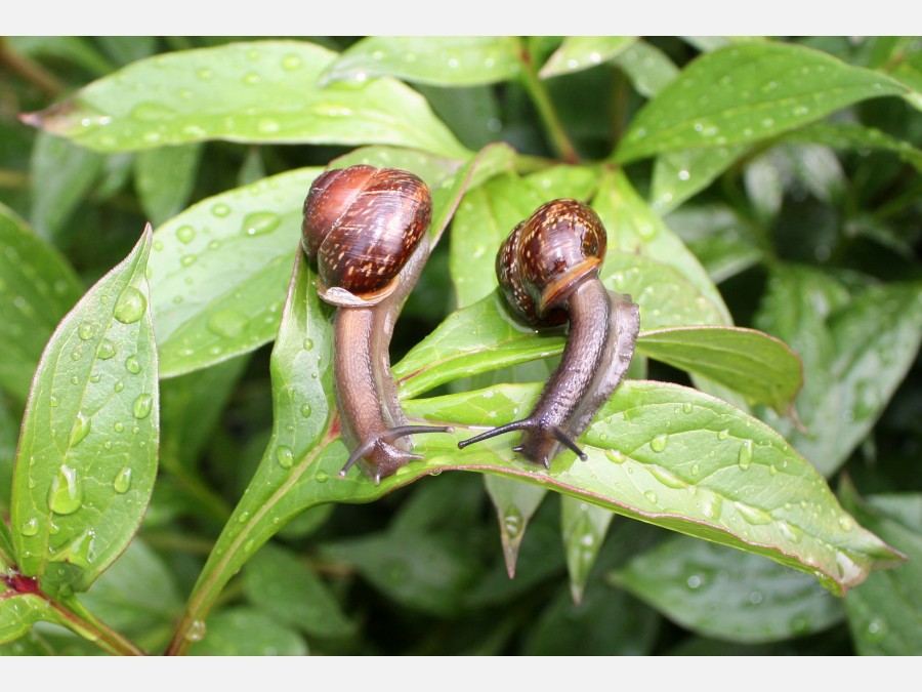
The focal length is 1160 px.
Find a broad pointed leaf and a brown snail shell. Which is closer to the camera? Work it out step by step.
Broad pointed leaf: at (245, 103), depth ≈ 19.3 cm
Brown snail shell: at (364, 230), depth ≈ 16.6 cm
Compare the depths: 16.6 < 19.3
Answer: brown snail shell
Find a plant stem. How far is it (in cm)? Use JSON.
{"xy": [546, 111], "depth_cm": 21.0}
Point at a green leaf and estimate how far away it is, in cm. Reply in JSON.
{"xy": [674, 475], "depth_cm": 15.0}
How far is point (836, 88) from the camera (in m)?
0.178
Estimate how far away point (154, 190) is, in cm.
22.8
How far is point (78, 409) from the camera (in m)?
0.152
